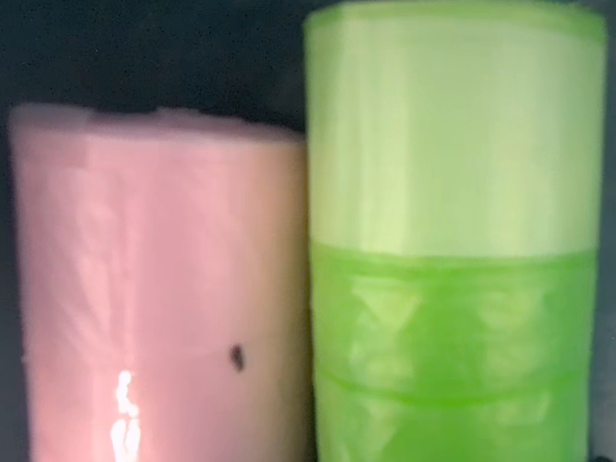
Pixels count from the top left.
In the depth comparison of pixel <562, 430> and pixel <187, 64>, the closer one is pixel <562, 430>.
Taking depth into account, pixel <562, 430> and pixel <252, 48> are 81 millimetres apart.
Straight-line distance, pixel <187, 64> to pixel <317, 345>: 58 millimetres.
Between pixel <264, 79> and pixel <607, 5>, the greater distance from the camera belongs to pixel <264, 79>.
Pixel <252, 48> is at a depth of 98 millimetres.
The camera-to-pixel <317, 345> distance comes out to 75 millimetres.
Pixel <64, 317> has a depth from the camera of 79 millimetres.
